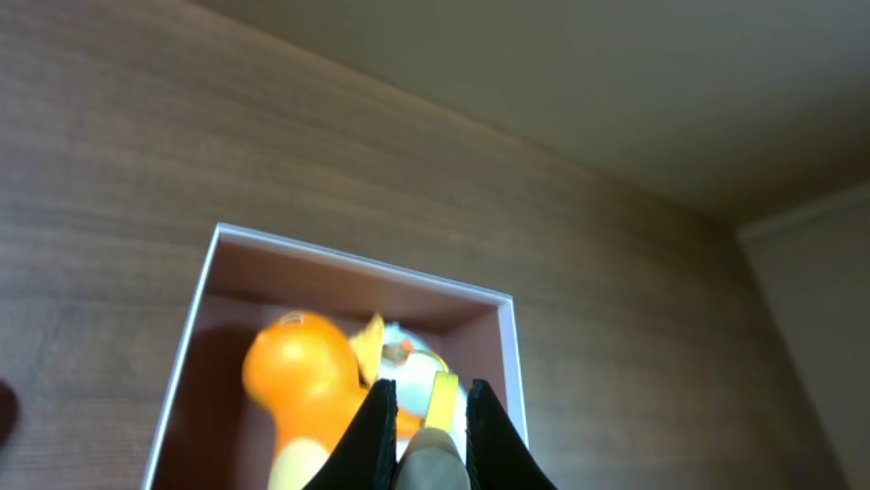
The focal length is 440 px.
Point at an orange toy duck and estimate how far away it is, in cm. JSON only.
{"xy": [301, 372], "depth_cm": 24.4}
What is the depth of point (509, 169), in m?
0.532
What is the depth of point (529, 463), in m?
0.061
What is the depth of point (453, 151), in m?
0.490
